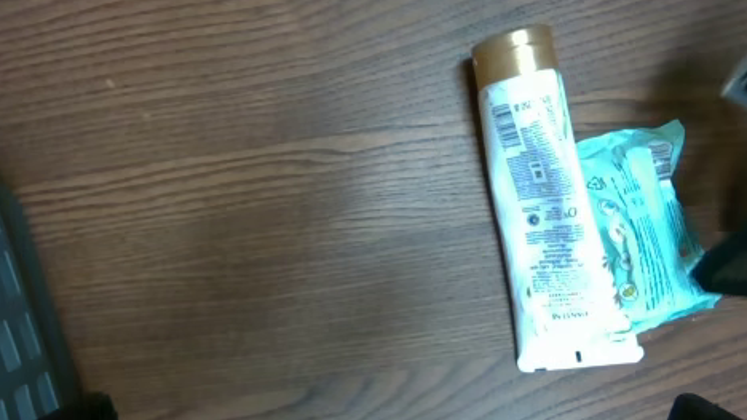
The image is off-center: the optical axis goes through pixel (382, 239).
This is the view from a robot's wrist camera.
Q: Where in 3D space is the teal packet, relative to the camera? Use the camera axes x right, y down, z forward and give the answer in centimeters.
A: [15.2, -5.1, 31.8]
